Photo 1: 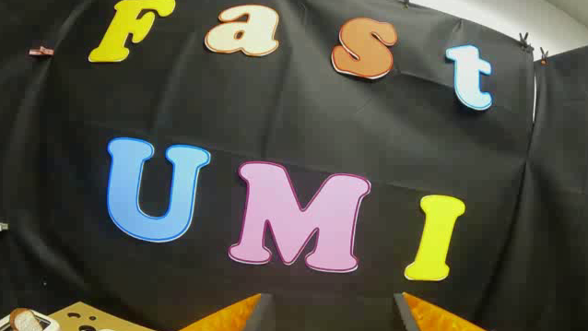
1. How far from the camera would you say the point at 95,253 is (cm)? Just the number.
81.2
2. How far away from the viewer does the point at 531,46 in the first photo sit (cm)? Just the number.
97.6
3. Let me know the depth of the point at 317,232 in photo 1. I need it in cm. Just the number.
80.6
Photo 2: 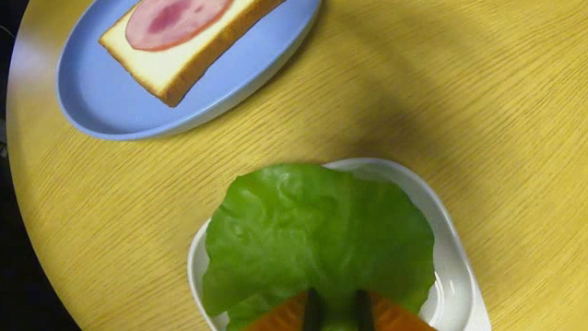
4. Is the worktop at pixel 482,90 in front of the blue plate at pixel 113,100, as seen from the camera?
yes
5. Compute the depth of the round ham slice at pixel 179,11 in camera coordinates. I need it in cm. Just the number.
16.6
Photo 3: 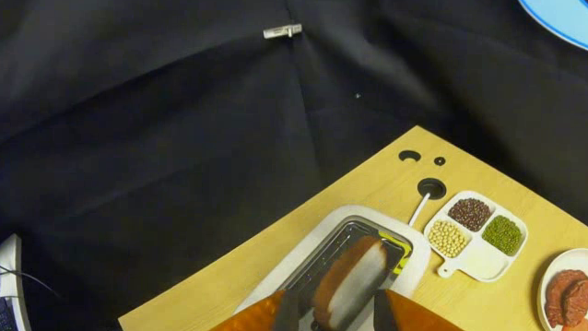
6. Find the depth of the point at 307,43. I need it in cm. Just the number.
83.7
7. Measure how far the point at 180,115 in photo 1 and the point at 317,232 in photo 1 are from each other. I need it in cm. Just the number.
56.4
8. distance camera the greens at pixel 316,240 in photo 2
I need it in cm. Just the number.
13.6
